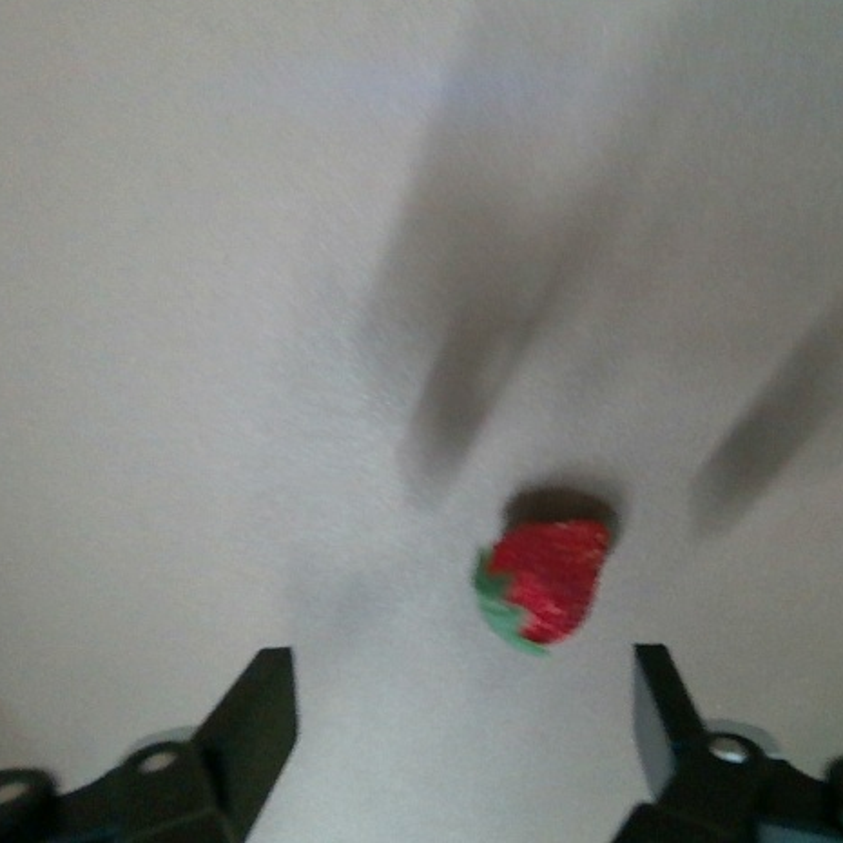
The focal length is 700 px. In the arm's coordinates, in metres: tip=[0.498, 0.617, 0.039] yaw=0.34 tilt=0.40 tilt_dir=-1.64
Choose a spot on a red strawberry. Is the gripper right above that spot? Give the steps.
Red strawberry: at (535, 581)
Going straight down, the gripper lands at: (475, 623)
Error right in the image ≈ 0.015 m
Error up in the image ≈ 0.015 m
Image right, in the arm's axes = (cos(yaw), sin(yaw)) = (cos(0.34), sin(0.34)) = (0.943, 0.333)
Image up, in the arm's axes = (-sin(yaw), cos(yaw)) = (-0.333, 0.943)
Move = error right × image right + error up × image up = 0.015 × (0.943, 0.333) + 0.015 × (-0.333, 0.943) = (0.009, 0.019) m
New position = tip + move = (0.498, 0.617) + (0.009, 0.019) = (0.507, 0.636) m
Length of the move = √(0.009² + 0.019²) = 0.021 m
Lined up (within 0.02 m)? 0.021 ≥ 0.02, so no
